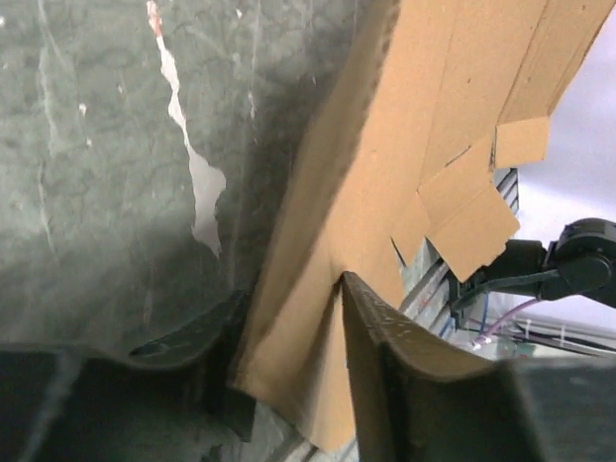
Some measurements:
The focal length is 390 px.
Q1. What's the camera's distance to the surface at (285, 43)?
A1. The surface at (285, 43) sits 18 cm from the camera.

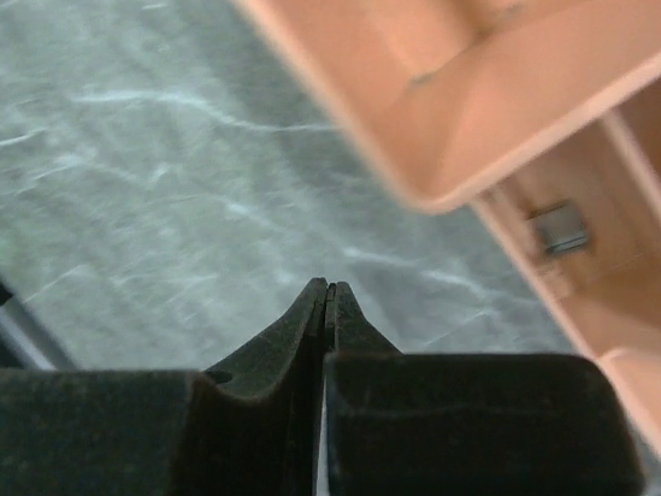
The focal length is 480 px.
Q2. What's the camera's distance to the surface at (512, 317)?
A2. The surface at (512, 317) sits 17 cm from the camera.

